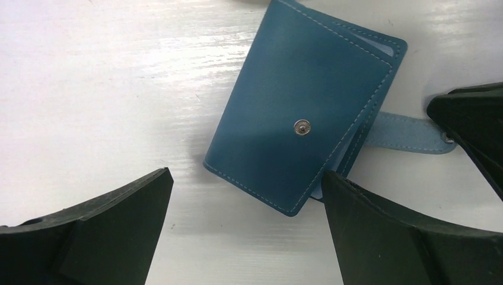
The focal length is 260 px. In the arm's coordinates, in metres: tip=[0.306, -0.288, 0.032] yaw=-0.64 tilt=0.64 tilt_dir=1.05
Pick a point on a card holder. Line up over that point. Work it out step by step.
Card holder: at (320, 65)
Spot straight below the gripper: (247, 171)
Error right in the image: about 0.039 m
Error up in the image: about 0.060 m
Image right, in the arm's axes = (cos(yaw), sin(yaw)) = (cos(-0.64), sin(-0.64)) = (0.802, -0.597)
Image up, in the arm's axes = (-sin(yaw), cos(yaw)) = (0.597, 0.802)
Move = error right * image right + error up * image up = 0.039 * (0.802, -0.597) + 0.060 * (0.597, 0.802) = (0.067, 0.025) m
New position = tip + move = (0.306, -0.288) + (0.067, 0.025) = (0.373, -0.263) m
Length of the move = sqrt(0.067^2 + 0.025^2) = 0.072 m
Lined up already (within 0.02 m)? 0.072 >= 0.02, so no
